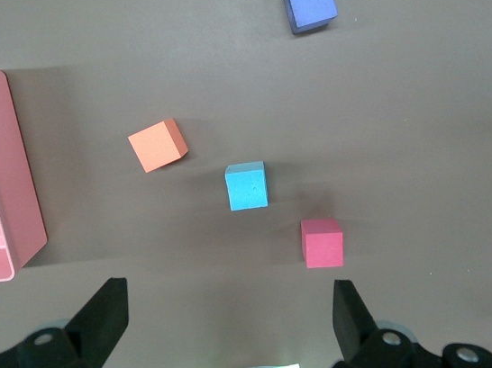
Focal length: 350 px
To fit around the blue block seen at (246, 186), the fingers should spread 0.059 metres.
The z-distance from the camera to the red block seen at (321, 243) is 0.550 metres.
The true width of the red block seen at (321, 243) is 0.065 metres.
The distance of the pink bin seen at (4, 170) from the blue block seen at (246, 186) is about 0.364 metres.
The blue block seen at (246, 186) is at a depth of 0.524 metres.
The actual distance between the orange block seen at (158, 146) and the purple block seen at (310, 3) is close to 0.297 metres.
